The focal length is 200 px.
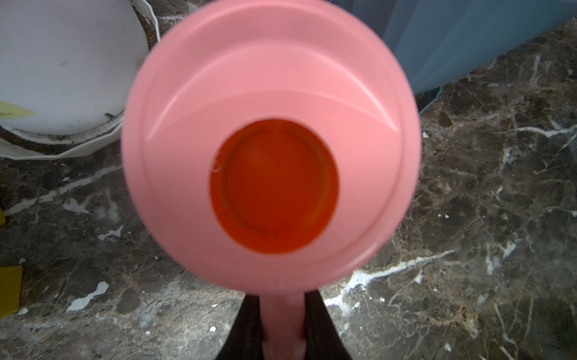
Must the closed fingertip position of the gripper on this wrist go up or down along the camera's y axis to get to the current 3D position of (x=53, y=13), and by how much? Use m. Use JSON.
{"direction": "up", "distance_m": 0.124}

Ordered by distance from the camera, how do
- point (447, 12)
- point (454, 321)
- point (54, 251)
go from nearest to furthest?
1. point (447, 12)
2. point (54, 251)
3. point (454, 321)

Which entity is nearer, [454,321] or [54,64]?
[54,64]

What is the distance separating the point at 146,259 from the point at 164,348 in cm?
6.3

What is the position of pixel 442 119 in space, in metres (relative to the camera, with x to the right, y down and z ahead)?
(0.168, -0.054, 0.212)

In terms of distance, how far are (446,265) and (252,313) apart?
206mm

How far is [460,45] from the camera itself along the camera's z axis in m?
0.109

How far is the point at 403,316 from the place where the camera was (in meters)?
0.177

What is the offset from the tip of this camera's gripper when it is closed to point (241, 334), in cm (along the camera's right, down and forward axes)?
(-1.3, -0.5, -3.4)

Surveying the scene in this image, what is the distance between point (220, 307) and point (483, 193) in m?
0.270

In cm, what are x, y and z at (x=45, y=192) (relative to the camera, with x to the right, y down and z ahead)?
(-18.6, 1.3, 15.7)

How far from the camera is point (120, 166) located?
16.7 cm

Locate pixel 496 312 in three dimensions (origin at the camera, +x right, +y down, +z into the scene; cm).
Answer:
(19.9, 12.1, 18.8)

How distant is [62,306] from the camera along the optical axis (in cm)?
14.9

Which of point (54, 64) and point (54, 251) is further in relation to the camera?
point (54, 251)

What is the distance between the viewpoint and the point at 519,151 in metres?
0.218

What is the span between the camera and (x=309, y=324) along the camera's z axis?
0.066 metres

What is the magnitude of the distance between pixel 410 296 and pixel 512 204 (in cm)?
14.6

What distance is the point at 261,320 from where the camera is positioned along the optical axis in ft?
0.218

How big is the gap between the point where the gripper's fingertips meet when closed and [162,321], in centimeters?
12.4

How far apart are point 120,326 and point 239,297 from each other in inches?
3.50

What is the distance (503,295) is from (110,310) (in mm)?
342

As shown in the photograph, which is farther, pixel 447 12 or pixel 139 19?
pixel 139 19

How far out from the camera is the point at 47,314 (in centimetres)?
14.7

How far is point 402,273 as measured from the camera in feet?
0.598

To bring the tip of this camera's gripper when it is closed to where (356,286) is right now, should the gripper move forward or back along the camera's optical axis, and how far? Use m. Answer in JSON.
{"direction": "forward", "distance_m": 0.080}

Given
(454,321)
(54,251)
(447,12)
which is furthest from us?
(454,321)
